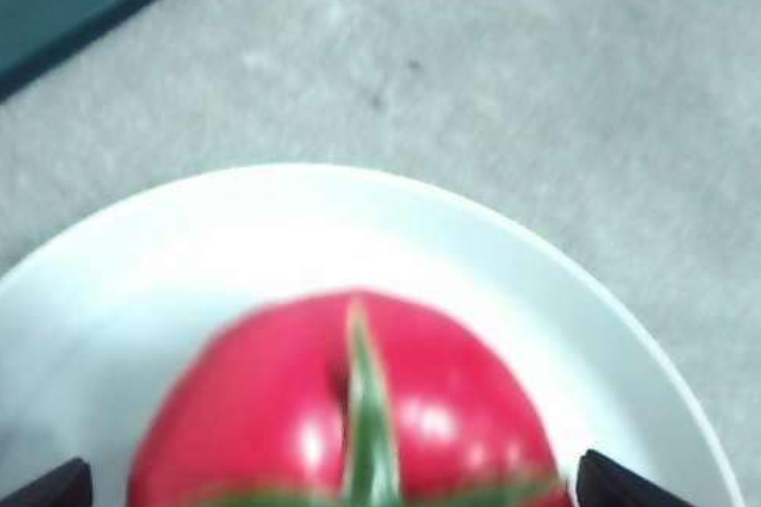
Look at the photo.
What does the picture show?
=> A blurry close-up of a red tomato with green sepals on a white plate, on a mottled grey surface, with dark gripper tips at the bottom edges.
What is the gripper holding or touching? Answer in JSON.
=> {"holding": null, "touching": null}
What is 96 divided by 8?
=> It's 12.
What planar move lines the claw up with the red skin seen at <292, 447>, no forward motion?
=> Left 0.7 cm, up 1.8 cm
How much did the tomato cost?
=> I can't tell its price from the photo.
